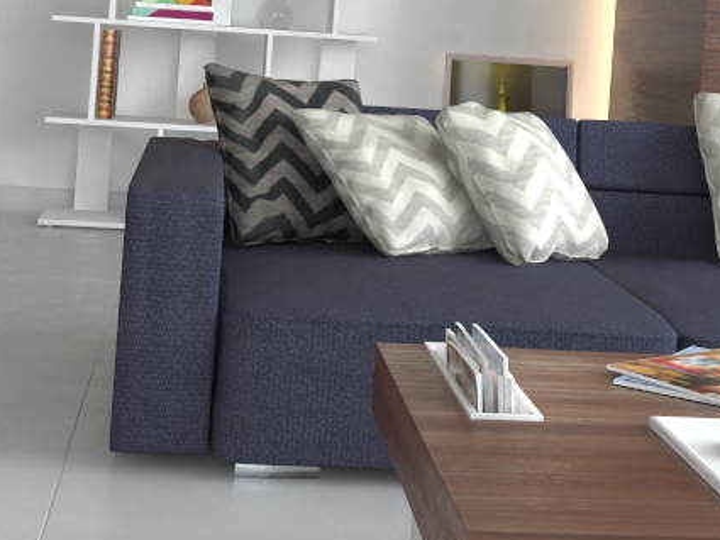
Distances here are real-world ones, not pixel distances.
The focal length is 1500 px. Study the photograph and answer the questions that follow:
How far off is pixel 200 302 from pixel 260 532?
16.9 inches

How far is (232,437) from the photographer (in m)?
2.69

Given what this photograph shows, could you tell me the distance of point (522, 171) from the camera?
3.25 m

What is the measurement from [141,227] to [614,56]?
329 cm

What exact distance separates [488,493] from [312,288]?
1.23 metres

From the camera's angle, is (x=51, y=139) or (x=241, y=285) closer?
(x=241, y=285)

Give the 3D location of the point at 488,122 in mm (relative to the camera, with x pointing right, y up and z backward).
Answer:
(283, 320, -3279)

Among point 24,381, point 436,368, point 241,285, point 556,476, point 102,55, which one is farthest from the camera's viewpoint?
point 102,55

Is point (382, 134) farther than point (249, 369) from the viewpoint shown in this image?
Yes

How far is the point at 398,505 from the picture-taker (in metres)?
2.65

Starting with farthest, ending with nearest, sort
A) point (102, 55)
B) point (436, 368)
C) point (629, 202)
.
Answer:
point (102, 55) → point (629, 202) → point (436, 368)

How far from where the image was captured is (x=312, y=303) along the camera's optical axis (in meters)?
2.72

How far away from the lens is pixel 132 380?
270cm

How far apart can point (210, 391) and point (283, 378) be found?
143 mm

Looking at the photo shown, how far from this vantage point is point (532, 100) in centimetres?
571

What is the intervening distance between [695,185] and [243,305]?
139cm

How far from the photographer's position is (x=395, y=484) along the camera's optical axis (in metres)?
2.76

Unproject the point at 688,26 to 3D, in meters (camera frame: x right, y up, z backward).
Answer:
(1.05, 0.77, -4.71)

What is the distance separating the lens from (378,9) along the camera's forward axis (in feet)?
18.4

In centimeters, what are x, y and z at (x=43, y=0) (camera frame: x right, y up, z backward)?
(-117, 99, -548)

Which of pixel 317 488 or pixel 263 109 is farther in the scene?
pixel 263 109

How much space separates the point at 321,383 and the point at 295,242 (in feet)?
2.44

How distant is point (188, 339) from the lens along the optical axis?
8.86 ft
